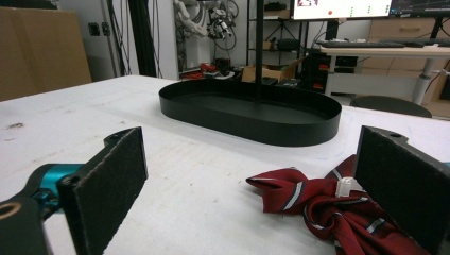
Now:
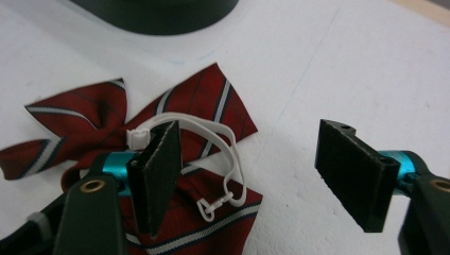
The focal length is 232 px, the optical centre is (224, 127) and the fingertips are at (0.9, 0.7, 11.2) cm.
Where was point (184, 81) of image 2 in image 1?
[339, 163]
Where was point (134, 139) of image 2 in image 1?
[343, 187]
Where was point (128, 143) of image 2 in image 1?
[336, 192]
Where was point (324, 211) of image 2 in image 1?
out of view
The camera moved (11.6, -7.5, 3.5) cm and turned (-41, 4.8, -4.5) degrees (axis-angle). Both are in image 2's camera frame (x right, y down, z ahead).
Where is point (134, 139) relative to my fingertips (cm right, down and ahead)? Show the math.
Match in image 1: (343, 187)
Lens distortion: small
With the camera's turn undone = (343, 187) rotated by (41, -4.8, 4.5) degrees = (327, 22)
Shift in x = 327 - 134 = 193 px
Pixels from centre = 327 - 224 = 103 px
Depth = (focal length * move right - pixels from centre * move ahead) / shift = (232 * 11.6 - 103 * 3.5) / 193 = (2691.2 - 360.5) / 193 = 2330.7 / 193 = 12.1 cm
Right of the camera = (x - centre x) * depth / focal length = (134 - 224) * 12.1 / 232 = -4.7 cm
Down from the camera = (y - centre y) * depth / focal length = (139 - 127) * 12.1 / 232 = 0.6 cm
Offset = (right, down, depth) - fingertips = (-4.7, 0.6, 12.1) - (0.9, 0.7, 11.2) = (-5.6, -0.1, 0.9) cm
Would closing now pinch that exact spot? no
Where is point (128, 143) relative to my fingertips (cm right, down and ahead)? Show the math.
Match in image 1: (336, 192)
Lens distortion: small
With the camera's turn undone = (336, 192) rotated by (41, -4.8, 4.5) degrees = (319, 27)
Shift in x = 319 - 128 = 191 px
Pixels from centre = 319 - 224 = 95 px
Depth = (focal length * move right - pixels from centre * move ahead) / shift = (232 * 11.6 - 95 * 3.5) / 191 = (2691.2 - 332.5) / 191 = 2358.7 / 191 = 12.3 cm
Right of the camera = (x - centre x) * depth / focal length = (128 - 224) * 12.3 / 232 = -5.1 cm
Down from the camera = (y - centre y) * depth / focal length = (143 - 127) * 12.3 / 232 = 0.8 cm
Offset = (right, down, depth) - fingertips = (-5.1, 0.8, 12.3) - (0.9, 0.7, 11.2) = (-6.0, 0.1, 1.1) cm
Would closing now pinch that exact spot? no
